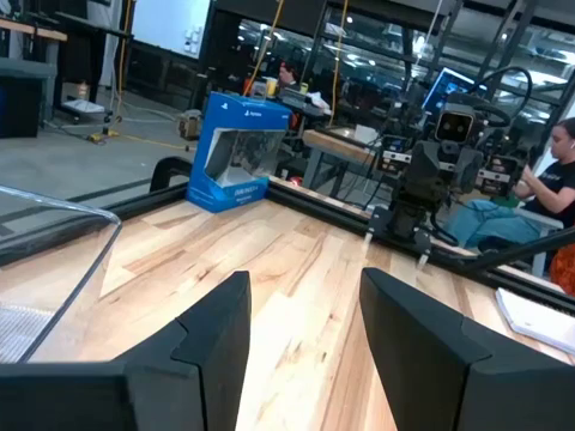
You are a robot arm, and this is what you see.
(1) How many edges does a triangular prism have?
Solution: Nine edges
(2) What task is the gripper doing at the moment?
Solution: No clear task; it's empty over the table
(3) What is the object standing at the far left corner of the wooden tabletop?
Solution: It is a blue retail box with a clear window in its front.
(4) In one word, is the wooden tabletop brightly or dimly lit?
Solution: Brightly
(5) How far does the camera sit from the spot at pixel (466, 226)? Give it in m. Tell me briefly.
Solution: Approximately 2.17 meters.
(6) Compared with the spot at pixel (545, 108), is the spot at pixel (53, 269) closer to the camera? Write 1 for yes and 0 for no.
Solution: 1
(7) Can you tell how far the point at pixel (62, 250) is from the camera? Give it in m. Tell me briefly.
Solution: Depth: 0.36 meters.
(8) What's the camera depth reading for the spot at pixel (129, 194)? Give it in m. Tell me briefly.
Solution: Somewhere near 2.57 meters.
